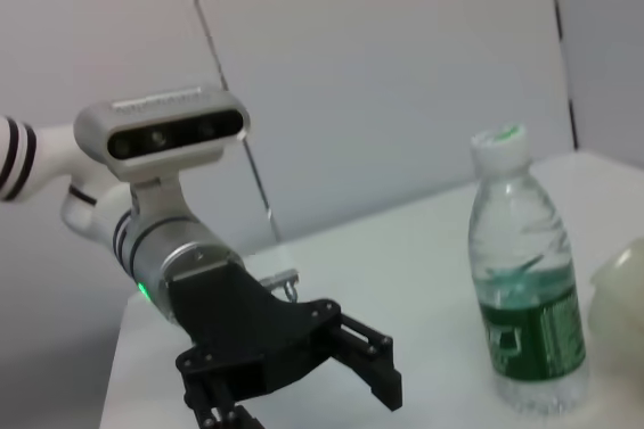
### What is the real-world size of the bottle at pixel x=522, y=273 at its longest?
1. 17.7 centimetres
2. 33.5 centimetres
1.

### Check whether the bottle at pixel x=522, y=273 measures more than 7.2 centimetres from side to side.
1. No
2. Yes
1.

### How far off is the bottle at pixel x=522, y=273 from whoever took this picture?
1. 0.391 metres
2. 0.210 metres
1.

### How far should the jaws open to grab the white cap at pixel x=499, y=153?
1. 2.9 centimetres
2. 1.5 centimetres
1.

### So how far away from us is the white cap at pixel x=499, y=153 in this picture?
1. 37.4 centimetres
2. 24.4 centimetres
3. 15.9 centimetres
1.

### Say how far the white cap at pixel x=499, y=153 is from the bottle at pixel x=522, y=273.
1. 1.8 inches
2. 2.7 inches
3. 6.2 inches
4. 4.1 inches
2.

